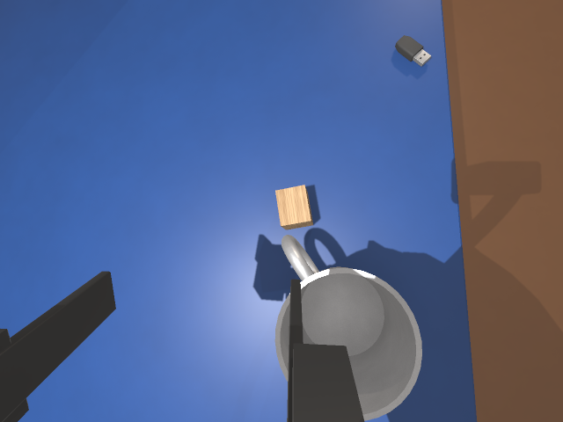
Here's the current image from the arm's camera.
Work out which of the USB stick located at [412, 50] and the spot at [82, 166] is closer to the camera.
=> The USB stick located at [412, 50] is closer to the camera.
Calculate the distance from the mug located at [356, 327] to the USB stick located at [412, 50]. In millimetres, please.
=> It comes to 275 mm.
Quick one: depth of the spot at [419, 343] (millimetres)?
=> Looks like 154 mm.
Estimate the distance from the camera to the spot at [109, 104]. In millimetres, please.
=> 357 mm.
